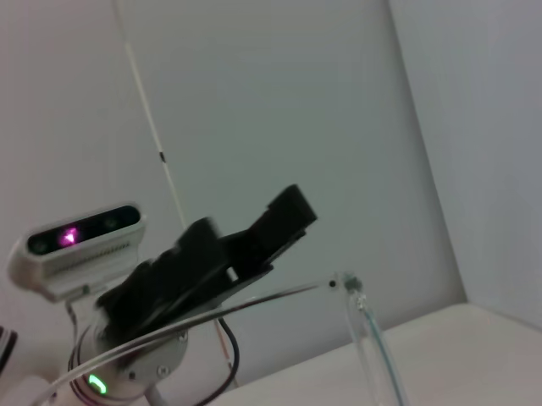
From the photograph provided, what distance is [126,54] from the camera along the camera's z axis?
63.5cm

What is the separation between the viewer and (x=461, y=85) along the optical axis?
640 millimetres

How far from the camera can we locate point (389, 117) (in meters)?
0.726

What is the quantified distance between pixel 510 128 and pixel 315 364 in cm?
42.0

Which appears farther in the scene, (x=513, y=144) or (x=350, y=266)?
(x=350, y=266)

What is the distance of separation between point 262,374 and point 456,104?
1.524 feet

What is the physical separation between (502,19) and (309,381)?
519 mm

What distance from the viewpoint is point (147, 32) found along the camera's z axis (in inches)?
24.99

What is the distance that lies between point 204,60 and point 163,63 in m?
0.052

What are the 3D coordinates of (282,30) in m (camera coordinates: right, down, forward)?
(0.007, -0.226, 0.669)

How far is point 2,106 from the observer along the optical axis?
61.7 cm

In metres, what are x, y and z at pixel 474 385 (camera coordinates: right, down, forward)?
(0.234, 0.214, 0.612)

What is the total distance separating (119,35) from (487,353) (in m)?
0.618

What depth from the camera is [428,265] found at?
0.791 metres

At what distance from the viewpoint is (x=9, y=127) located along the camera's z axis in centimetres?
62.2

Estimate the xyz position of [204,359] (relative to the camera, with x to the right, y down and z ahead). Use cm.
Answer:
(-10.2, 21.9, 73.1)

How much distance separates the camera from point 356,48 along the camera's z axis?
27.42 inches

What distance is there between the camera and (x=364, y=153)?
2.393 feet

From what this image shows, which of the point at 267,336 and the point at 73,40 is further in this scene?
the point at 267,336

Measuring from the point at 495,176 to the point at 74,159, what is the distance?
1.725 ft

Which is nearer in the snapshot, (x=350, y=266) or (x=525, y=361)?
(x=525, y=361)
